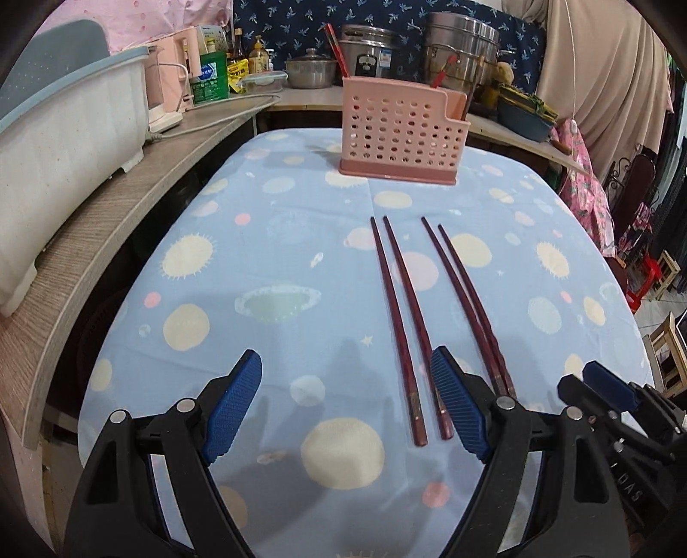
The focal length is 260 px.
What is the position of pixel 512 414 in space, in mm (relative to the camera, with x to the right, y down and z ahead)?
(52, 43, 62)

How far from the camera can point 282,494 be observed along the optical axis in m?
0.12

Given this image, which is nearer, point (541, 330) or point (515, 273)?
point (541, 330)

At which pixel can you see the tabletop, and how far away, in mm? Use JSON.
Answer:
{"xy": [265, 274], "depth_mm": 240}

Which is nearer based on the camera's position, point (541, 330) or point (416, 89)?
point (541, 330)

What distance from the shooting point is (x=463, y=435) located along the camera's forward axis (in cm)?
7.2

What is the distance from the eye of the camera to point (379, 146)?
0.34 meters

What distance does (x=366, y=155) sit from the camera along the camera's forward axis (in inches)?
13.76

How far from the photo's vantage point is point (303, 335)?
0.20 meters

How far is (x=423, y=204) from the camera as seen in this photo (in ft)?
1.07

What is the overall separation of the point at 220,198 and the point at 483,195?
0.39 m

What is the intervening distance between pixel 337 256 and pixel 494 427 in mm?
215

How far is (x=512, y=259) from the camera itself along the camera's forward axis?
269 mm

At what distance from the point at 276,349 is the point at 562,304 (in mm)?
306

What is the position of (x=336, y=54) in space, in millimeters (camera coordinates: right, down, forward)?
(-11, -312, 270)

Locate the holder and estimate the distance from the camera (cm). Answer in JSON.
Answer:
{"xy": [402, 133], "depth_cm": 31.5}

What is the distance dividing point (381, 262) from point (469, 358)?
121mm

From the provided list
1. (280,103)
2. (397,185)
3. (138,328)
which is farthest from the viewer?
(280,103)

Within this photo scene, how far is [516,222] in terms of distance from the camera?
12.64 inches
